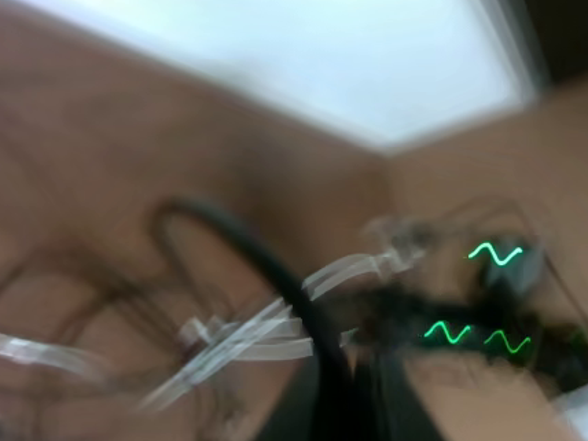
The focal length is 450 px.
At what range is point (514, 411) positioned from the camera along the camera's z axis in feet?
3.07

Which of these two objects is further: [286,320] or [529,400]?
[529,400]

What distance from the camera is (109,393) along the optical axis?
17.08 inches

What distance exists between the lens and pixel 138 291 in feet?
1.58

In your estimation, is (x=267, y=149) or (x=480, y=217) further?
(x=480, y=217)

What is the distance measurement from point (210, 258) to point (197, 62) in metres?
0.27

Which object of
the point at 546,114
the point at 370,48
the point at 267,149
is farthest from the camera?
the point at 546,114

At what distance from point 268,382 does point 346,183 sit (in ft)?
1.49

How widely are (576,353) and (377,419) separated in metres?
0.37

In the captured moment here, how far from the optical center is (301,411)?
6.8cm

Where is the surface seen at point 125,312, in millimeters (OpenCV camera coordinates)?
(-165, 91, 466)

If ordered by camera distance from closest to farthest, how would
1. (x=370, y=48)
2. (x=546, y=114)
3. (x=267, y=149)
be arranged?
1. (x=370, y=48)
2. (x=267, y=149)
3. (x=546, y=114)

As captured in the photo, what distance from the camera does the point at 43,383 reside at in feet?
1.29

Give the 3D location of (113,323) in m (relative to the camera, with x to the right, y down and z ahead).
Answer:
(-0.172, 0.099, 0.453)

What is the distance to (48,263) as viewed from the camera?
420 millimetres

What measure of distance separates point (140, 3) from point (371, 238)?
2.063 ft

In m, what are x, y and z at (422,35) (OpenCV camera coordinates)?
(0.192, -0.277, 0.645)

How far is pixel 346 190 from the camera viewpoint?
91.1 cm

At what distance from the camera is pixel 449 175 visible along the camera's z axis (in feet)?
3.39

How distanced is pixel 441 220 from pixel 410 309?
678mm

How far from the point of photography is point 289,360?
0.64 meters

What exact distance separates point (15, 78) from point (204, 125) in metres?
0.23
